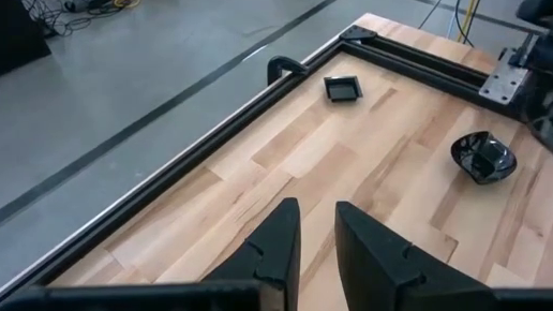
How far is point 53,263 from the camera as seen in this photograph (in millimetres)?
426

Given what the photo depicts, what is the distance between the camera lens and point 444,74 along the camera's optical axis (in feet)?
2.142

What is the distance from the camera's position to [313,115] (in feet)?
1.967

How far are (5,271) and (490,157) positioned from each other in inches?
65.62

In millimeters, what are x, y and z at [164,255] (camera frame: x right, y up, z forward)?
(-140, -126, 441)

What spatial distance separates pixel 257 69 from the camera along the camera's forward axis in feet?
7.231

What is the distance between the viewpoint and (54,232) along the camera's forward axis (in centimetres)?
146.9

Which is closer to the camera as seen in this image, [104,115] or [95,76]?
[104,115]

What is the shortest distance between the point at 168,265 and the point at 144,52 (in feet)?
7.457

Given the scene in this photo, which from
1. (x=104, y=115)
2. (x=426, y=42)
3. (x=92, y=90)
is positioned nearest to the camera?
(x=426, y=42)

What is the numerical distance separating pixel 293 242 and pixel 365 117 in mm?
541

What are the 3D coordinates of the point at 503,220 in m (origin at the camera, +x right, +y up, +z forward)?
(0.301, -0.086, 0.447)

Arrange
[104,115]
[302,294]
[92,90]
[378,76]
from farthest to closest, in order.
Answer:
[92,90] > [104,115] > [378,76] > [302,294]

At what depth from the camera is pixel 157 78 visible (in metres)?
2.180

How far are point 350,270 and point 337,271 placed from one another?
351mm

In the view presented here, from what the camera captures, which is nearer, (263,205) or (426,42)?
(263,205)

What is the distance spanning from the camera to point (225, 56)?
231.7cm

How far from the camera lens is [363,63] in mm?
691

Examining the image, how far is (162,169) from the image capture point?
1.693 feet

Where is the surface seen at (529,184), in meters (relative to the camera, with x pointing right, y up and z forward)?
(0.365, -0.042, 0.482)

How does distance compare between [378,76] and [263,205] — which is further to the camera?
[378,76]

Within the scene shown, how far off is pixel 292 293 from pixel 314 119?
529mm

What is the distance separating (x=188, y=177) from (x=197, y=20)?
95.68 inches
